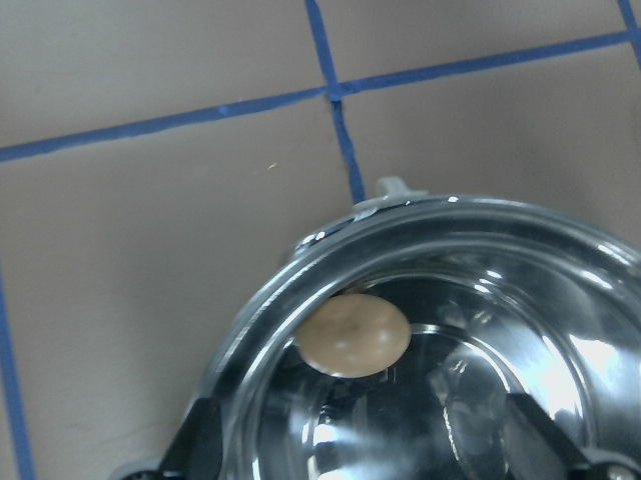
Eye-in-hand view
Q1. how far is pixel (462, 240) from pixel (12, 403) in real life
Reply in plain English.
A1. Roughly 30.9 cm in a straight line.

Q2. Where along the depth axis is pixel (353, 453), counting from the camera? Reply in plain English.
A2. I'd estimate 27.9 cm.

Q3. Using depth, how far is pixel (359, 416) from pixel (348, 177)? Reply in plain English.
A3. Roughly 16.7 cm in a straight line.

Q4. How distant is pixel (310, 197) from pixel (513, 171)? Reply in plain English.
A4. About 15.7 cm.

